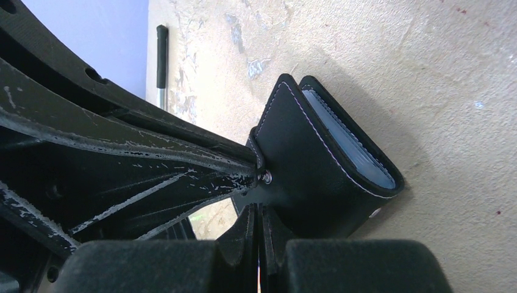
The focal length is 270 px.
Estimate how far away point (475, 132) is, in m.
0.084
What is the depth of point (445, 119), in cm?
9.1
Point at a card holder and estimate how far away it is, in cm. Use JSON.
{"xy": [336, 178], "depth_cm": 10.3}
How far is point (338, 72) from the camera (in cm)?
12.7
